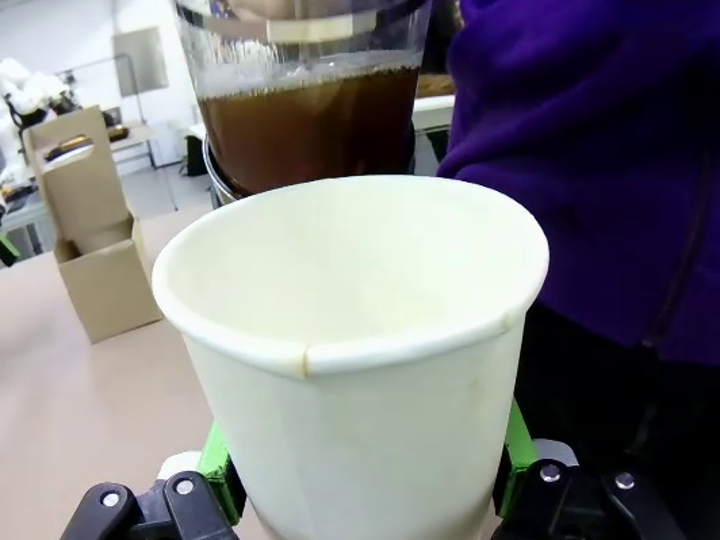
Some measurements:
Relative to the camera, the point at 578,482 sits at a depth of 0.09 meters.
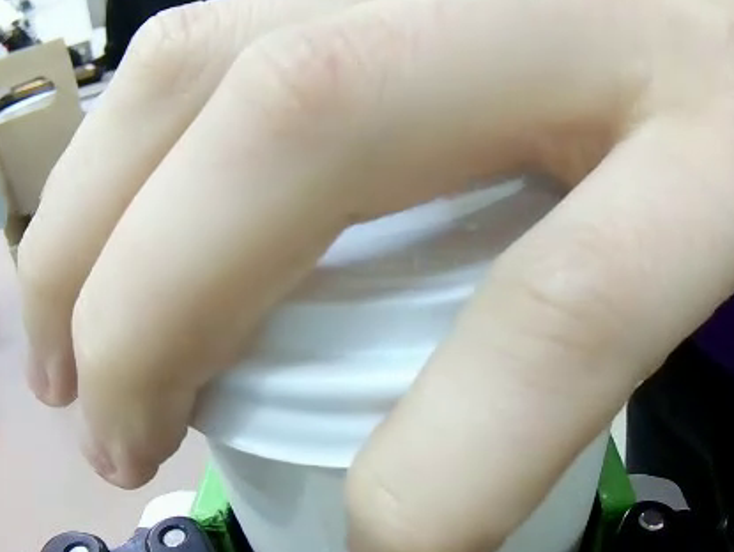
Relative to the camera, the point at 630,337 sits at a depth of 0.06 meters.
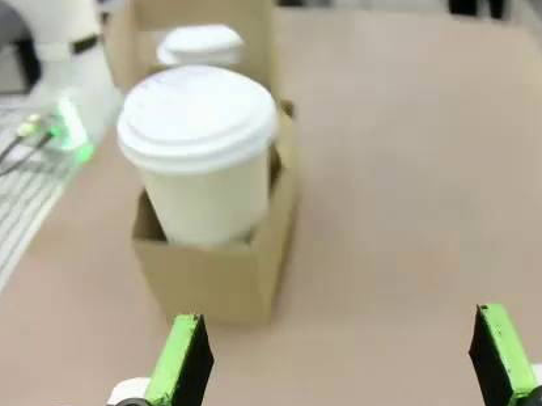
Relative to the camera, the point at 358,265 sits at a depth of 0.38 meters.
